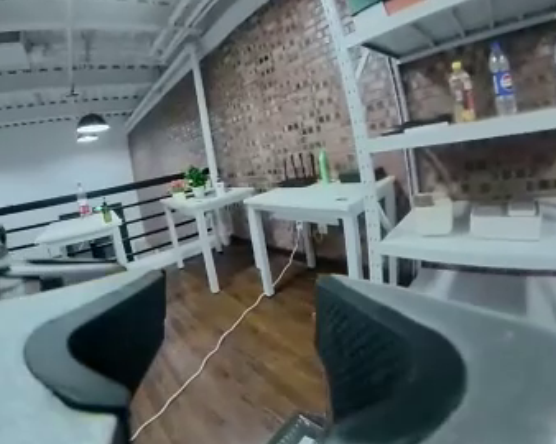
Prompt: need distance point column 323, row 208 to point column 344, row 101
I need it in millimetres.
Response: 777

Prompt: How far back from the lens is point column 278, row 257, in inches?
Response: 92

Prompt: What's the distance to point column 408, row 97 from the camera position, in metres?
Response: 1.18

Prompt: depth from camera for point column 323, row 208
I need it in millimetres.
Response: 1164

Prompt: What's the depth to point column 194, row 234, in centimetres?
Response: 278

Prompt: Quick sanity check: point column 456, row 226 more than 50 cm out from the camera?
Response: Yes

